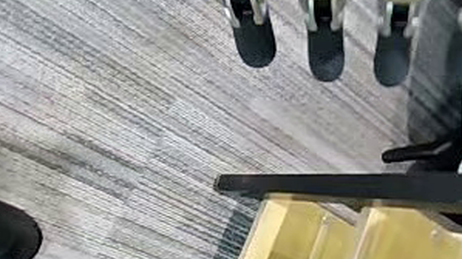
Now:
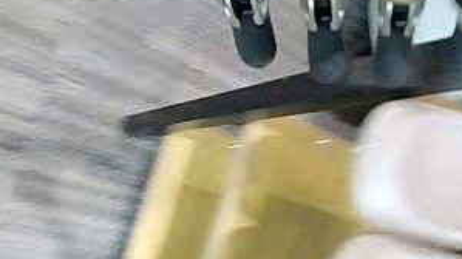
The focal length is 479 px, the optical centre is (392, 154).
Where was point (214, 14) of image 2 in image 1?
[309, 84]
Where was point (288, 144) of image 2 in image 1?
[400, 226]
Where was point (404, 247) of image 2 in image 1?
out of view
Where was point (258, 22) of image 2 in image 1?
on the gripper
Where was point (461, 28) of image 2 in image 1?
on the gripper
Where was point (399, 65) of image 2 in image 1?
on the gripper
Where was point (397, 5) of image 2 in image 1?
on the gripper
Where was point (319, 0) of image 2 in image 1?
on the gripper
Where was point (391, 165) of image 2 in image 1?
out of view
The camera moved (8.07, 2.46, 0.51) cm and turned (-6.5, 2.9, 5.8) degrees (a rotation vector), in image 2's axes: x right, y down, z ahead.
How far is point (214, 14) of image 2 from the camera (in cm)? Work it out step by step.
Same point in image 1: (309, 84)
Lens distortion: small
With the camera's turn undone = (309, 84) rotated by (6.5, -2.9, -5.8) degrees = (272, 37)
Parallax in x = 272 - 214 = 58 px
Pixels from centre = 272 - 392 = -120 px
Depth = (focal length * move right - pixels from centre * move ahead) / parallax = (479 * 8.07 - (-120) * 0.51) / 58 = (3865.53 - (-61.2)) / 58 = 3926.73 / 58 = 67.7 cm
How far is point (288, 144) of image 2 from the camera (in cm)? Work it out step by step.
Same point in image 1: (400, 226)
Lens distortion: small
With the camera's turn undone = (400, 226) rotated by (6.5, -2.9, -5.8) degrees = (380, 171)
Parallax in x = 380 - 288 = 92 px
Pixels from centre = 380 - 392 = -12 px
Depth = (focal length * move right - pixels from centre * move ahead) / parallax = (479 * 8.07 - (-12) * 0.51) / 92 = (3865.53 - (-6.12)) / 92 = 3871.65 / 92 = 42.1 cm
